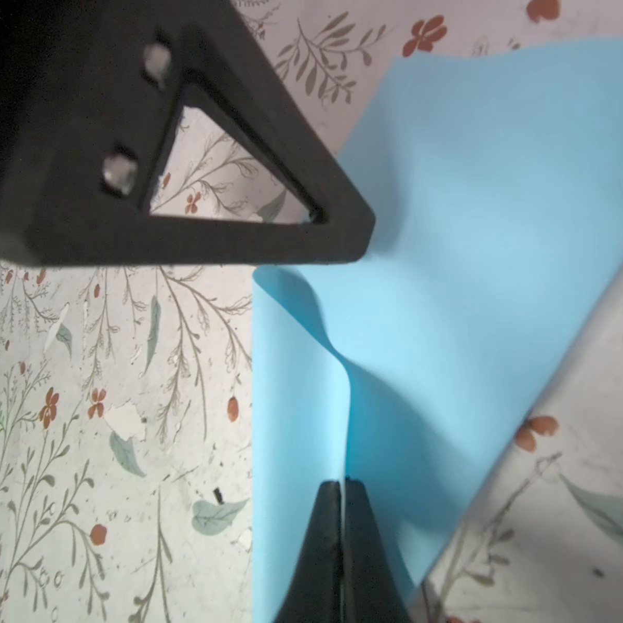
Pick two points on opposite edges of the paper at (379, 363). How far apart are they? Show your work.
Physical size ≈ 17.5 cm
Edges: (253, 564), (584, 40)
Size in pixels = √((584 − 253)² + (564 − 40)²) = 620 px
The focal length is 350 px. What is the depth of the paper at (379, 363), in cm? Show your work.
Distance from the camera = focal length × physical size ÷ size in pixels = 350 × 17.5 ÷ 620 = 9.9 cm
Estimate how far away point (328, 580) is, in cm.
6.2
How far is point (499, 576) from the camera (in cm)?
7.9
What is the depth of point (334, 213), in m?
0.096
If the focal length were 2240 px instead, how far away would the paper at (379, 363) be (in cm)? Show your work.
Distance from the camera = focal length × physical size ÷ size in pixels = 2240 × 17.5 ÷ 620 = 63.2 cm
